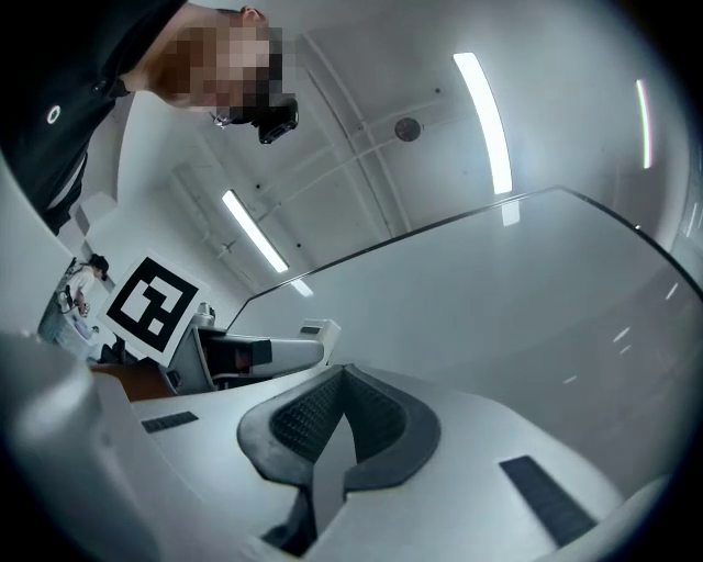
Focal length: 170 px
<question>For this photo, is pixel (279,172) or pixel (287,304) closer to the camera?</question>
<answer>Of pixel (279,172) and pixel (287,304), the camera is closer to pixel (287,304).</answer>
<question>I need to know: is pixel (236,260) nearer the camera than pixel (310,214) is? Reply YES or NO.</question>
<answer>NO</answer>
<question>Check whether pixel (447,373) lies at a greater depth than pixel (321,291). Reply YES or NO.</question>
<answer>NO</answer>
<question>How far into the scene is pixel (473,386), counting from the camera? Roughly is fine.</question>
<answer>The z-distance from the camera to pixel (473,386) is 0.12 m.</answer>
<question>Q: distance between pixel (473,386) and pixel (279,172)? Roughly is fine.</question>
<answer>The direct distance between pixel (473,386) and pixel (279,172) works out to 2.58 m.</answer>
